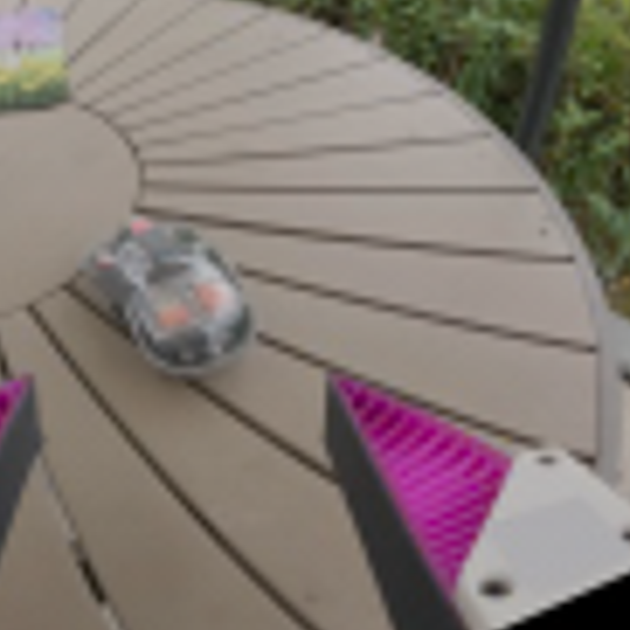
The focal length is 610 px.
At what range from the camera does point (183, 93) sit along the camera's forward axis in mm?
448

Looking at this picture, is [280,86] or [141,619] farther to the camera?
[280,86]

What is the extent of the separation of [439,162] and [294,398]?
237 millimetres

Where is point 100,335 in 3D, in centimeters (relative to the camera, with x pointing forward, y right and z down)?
(28.3, -10.2, 1.3)

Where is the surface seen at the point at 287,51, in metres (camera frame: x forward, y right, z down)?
(0.532, -0.021, -0.244)

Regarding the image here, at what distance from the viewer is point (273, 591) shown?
21.9 centimetres

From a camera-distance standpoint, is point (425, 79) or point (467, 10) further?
point (467, 10)

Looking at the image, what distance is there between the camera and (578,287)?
14.34 inches

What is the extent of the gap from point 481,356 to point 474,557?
23.3 cm

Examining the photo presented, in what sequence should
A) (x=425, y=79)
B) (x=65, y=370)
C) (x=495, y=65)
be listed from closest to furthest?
1. (x=65, y=370)
2. (x=425, y=79)
3. (x=495, y=65)

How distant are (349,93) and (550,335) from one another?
278 millimetres

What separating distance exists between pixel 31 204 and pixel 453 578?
0.331 meters

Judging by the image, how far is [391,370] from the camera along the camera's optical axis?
0.301 m

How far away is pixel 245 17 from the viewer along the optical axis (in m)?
0.582

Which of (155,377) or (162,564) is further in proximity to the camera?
(155,377)

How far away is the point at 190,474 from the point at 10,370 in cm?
9.7

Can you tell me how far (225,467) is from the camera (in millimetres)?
251

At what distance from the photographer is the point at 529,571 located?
85 mm

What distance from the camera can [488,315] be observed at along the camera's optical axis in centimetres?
33.7

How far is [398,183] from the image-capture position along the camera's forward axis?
410mm

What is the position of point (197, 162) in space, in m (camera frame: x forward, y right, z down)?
(0.388, -0.077, -0.101)

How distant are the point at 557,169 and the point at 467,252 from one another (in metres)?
1.315

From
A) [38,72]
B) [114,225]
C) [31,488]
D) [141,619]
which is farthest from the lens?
[38,72]
